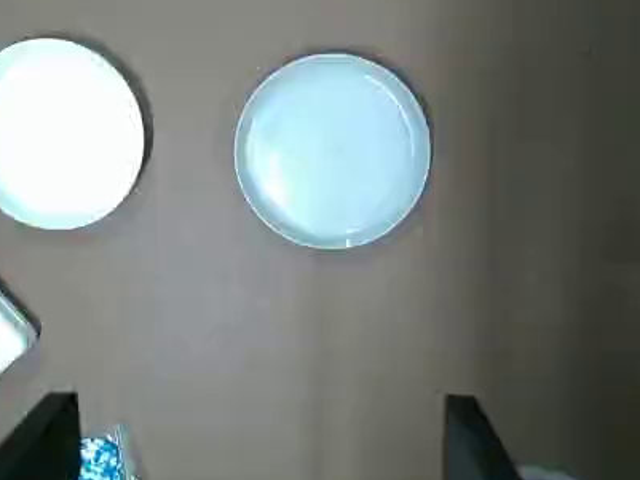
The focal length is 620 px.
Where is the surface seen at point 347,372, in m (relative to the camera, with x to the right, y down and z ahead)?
(0.027, 0.136, 0.649)

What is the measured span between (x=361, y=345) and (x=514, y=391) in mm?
164

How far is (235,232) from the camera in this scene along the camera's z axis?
2.030ft

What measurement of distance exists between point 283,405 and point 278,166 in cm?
25.3

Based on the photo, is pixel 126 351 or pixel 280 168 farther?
pixel 126 351

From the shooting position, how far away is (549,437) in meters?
0.660

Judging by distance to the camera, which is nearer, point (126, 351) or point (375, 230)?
point (375, 230)

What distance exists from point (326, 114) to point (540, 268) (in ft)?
0.853

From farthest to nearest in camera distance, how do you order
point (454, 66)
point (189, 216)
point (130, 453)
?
point (130, 453), point (189, 216), point (454, 66)

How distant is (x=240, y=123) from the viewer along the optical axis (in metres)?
0.580

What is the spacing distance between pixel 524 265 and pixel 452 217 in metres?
0.086

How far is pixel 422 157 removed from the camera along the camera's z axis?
1.910 ft

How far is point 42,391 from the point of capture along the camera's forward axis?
66.3cm

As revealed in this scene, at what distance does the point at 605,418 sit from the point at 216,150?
48.1 centimetres

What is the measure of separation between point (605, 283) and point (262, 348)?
1.145 feet

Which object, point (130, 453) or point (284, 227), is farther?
point (130, 453)

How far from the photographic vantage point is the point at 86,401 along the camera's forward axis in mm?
664

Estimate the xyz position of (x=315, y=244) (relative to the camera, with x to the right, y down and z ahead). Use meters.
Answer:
(-0.005, 0.004, 0.602)

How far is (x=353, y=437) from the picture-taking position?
2.184 feet

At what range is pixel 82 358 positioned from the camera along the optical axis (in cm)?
65.4

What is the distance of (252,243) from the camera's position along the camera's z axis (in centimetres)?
62.1

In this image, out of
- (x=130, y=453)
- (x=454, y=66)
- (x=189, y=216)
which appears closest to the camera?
(x=454, y=66)

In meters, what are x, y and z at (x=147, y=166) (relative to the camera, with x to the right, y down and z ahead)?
(-0.171, -0.073, 0.606)
